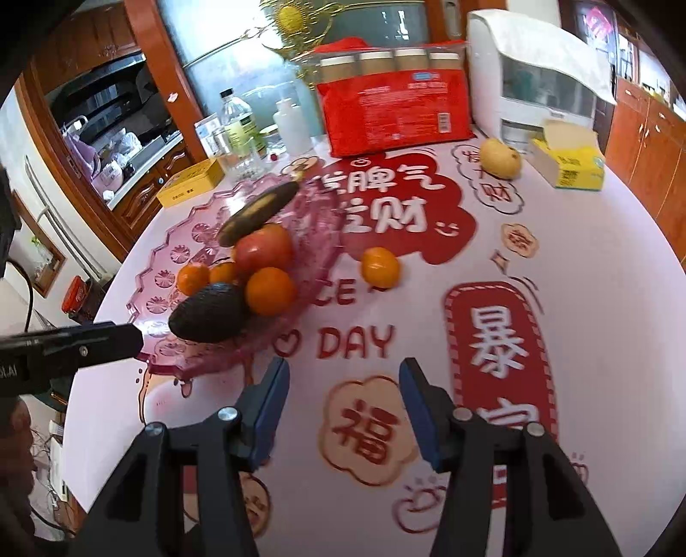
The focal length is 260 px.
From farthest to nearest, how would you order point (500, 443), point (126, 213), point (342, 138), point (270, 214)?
point (126, 213), point (342, 138), point (270, 214), point (500, 443)

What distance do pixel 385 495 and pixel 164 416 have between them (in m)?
0.243

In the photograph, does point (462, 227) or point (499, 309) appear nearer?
point (499, 309)

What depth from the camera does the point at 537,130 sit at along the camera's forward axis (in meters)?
0.300

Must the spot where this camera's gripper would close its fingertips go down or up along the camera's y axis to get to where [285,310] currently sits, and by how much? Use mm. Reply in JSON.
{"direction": "up", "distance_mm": 23}

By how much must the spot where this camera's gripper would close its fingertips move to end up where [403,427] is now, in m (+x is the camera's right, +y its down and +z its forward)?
(0.045, 0.066, 0.052)

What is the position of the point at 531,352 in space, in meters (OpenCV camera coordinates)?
(0.167, 0.051, 0.186)

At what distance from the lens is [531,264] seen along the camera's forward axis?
0.773 feet

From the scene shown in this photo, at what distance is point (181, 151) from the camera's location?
1333mm

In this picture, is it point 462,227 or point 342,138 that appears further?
point 342,138

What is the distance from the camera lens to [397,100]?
1.143ft

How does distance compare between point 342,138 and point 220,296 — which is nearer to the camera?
point 220,296

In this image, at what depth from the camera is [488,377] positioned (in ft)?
0.610

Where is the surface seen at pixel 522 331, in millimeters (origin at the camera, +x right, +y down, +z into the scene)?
(163, 34, 199)

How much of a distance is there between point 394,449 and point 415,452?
0.016 meters

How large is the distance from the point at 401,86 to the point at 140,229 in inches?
56.55

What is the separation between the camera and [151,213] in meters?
1.164

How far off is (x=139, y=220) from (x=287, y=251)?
1.407 meters

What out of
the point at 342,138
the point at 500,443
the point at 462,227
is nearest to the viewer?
the point at 500,443

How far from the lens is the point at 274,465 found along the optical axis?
0.180 metres

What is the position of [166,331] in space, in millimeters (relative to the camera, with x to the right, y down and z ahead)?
(-193, 39, 235)

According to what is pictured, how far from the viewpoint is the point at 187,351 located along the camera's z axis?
0.214 m

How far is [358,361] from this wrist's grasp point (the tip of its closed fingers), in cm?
9.5

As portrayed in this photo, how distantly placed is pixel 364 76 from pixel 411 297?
1.189 ft

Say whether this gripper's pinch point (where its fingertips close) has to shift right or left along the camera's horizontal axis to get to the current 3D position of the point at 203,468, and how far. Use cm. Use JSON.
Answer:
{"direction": "left", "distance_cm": 3.9}

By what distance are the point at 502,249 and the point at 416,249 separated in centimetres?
10.2

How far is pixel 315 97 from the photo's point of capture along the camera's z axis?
501 millimetres
